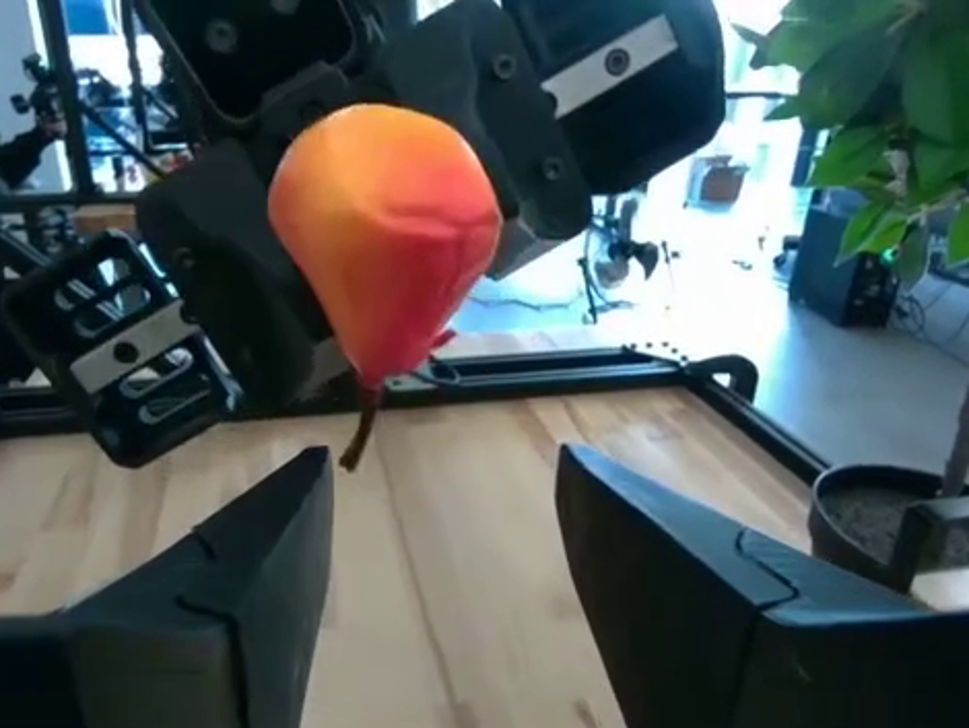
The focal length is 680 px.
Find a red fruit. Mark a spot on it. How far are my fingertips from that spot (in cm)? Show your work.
Where the fingertips would meet: pixel (461, 481), depth ≈ 10.9 cm
Red fruit: pixel (384, 213), depth ≈ 7.6 cm
Forward = object depth − fingertip depth = 7.6 − 10.9 = -3.3 cm
Right of the fingertips ≈ -1.2 cm
Down from the fingertips ≈ -3.6 cm
Distance = √(forward² + right² + down²) = √((-3.3)² + (-1.2)² + (-3.6)²) = 5.0 cm
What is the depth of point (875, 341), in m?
3.023
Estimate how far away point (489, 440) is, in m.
0.633
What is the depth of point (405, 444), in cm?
62.6
